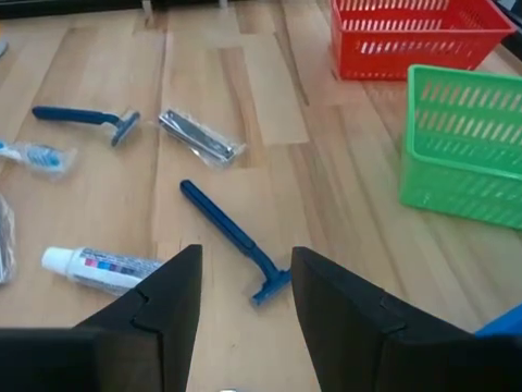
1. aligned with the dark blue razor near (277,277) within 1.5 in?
no
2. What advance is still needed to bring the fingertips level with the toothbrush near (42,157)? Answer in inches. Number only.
7.3
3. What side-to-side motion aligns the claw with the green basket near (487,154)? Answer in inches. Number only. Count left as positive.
-8.3
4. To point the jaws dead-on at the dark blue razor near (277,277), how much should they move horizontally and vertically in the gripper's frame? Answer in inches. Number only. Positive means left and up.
(-1.0, -2.7)
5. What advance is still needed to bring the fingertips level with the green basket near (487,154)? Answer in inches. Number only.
7.5
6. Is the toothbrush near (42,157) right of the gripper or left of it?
left
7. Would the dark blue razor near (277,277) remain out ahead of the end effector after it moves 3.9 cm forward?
yes
